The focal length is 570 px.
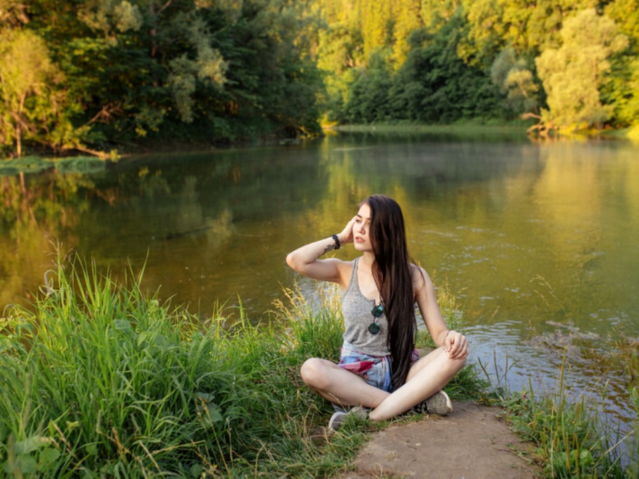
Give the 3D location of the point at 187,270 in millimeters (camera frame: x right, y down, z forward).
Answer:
(-1812, 420, 7914)

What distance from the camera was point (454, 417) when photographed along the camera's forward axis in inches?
124

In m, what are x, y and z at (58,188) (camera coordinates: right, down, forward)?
(-7.57, -1.49, 16.77)

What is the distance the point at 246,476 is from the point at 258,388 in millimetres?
864

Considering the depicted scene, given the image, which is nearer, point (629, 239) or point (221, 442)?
point (221, 442)

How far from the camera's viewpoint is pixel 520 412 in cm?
314

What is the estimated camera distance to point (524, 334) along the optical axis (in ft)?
17.1

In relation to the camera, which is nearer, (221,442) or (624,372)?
(221,442)

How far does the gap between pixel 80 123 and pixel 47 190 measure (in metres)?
12.1

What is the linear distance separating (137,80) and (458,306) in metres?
27.2

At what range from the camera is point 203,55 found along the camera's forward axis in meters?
27.1

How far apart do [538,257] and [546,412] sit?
210 inches

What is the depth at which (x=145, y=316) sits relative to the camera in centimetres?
306

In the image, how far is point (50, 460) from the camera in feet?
6.85

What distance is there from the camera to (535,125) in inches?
1712

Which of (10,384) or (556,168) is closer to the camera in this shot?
(10,384)

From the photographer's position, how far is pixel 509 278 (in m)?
7.03

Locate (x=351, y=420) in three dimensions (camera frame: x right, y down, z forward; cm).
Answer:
(17, 95, 299)

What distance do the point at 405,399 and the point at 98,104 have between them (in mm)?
28855

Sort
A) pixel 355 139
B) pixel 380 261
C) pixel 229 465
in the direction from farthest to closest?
pixel 355 139 > pixel 380 261 > pixel 229 465

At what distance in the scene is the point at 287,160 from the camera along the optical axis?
2470 cm

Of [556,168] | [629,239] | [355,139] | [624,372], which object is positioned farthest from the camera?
[355,139]

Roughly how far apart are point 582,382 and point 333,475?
2476 mm
